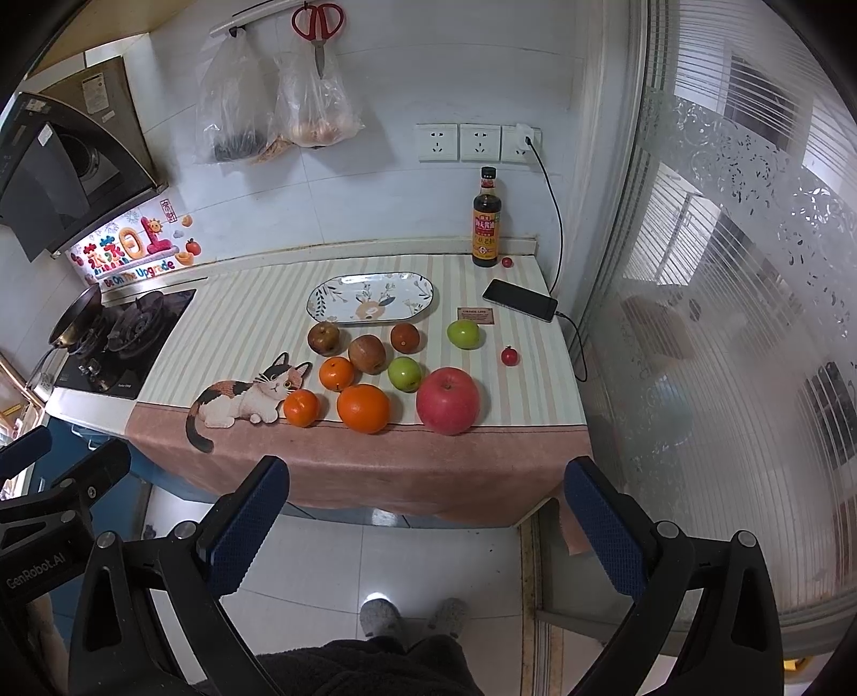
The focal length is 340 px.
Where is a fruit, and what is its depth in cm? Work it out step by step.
Location: (365, 408)
Opposite edges: (337, 409), (390, 409)
Size in pixels = 390 - 337 = 53 px
Actual size ≈ 8.3 cm
Distance = focal length · actual size / size in pixels = 340 · 8.3 / 53 = 53.2 cm
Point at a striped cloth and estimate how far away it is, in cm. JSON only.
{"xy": [252, 327], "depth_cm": 69.5}
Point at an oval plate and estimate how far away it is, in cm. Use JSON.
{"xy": [370, 301], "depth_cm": 70.5}
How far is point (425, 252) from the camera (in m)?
0.816
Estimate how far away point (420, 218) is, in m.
0.750
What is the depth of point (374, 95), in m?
0.501
